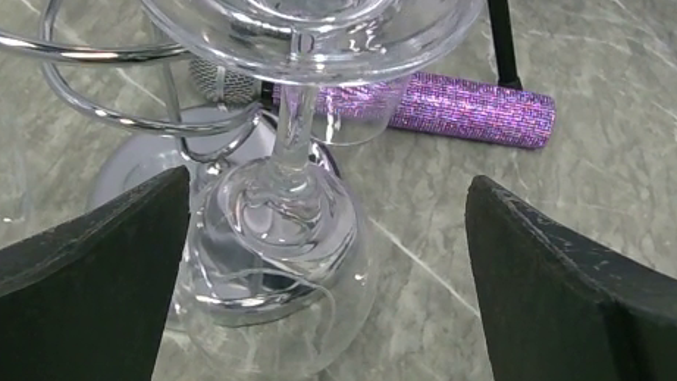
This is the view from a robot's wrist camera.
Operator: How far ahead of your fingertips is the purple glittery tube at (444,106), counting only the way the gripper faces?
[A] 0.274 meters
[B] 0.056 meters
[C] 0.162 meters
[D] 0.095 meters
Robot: C
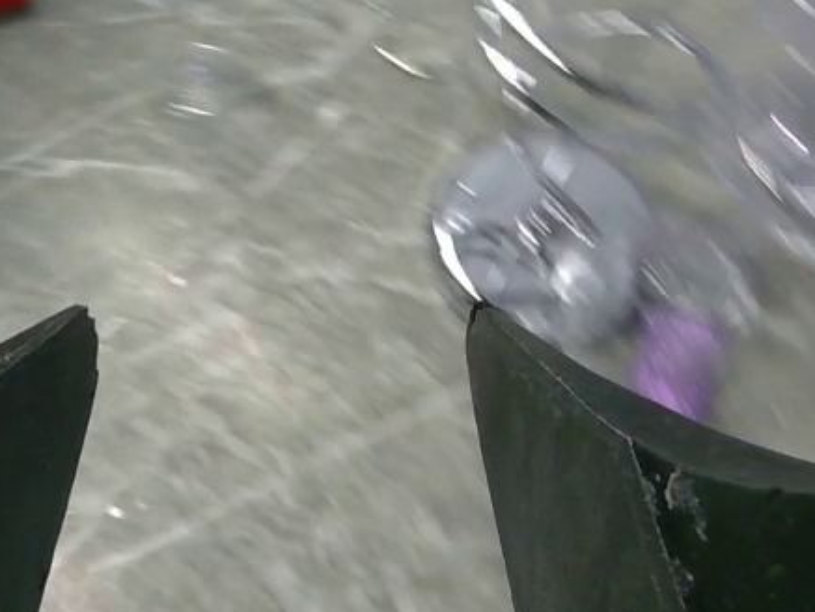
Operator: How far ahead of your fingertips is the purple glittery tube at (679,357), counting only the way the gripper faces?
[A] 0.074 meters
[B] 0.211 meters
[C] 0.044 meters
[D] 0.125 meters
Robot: D
